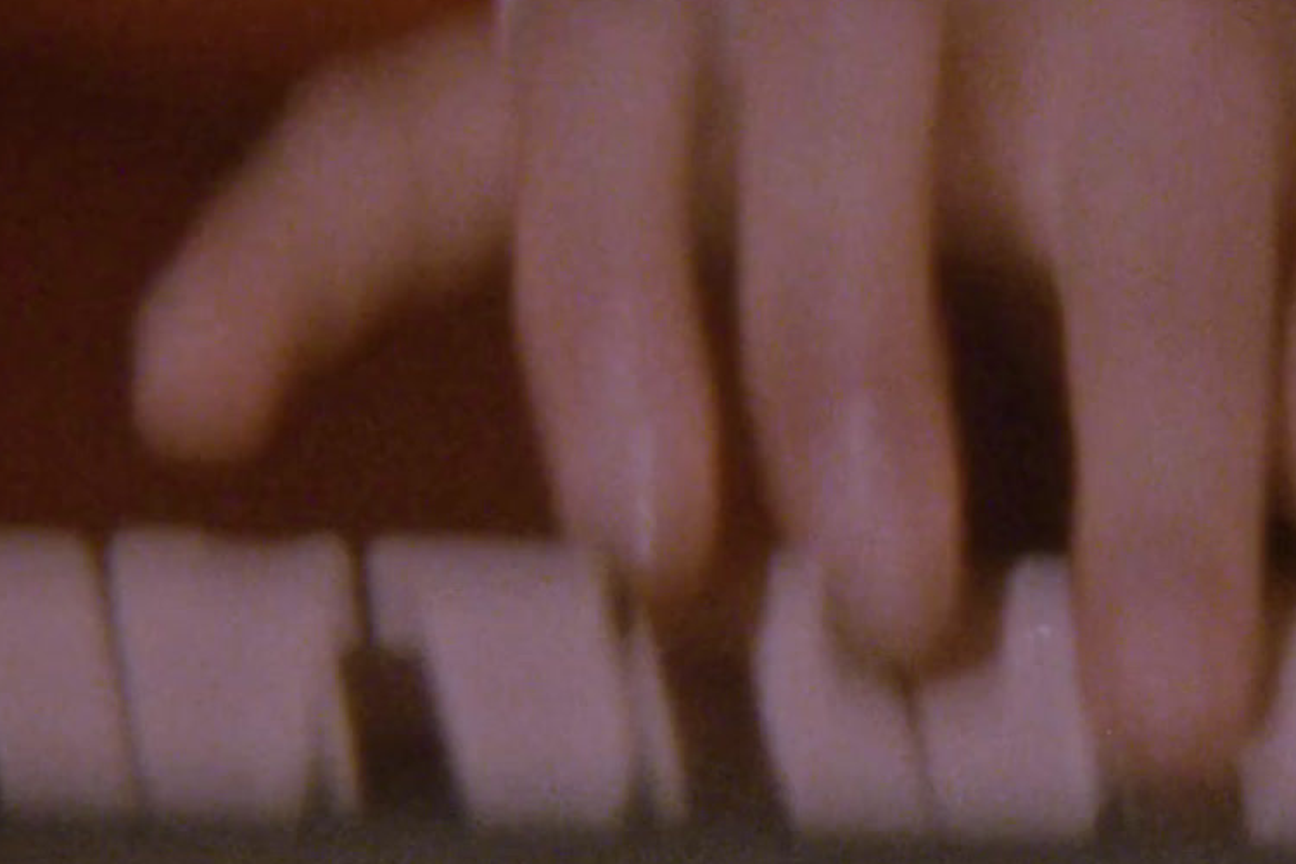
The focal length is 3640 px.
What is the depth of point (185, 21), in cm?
40.7
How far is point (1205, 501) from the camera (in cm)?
34.2
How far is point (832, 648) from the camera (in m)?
0.33
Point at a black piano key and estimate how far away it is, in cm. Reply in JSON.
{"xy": [721, 738], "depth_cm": 32.7}
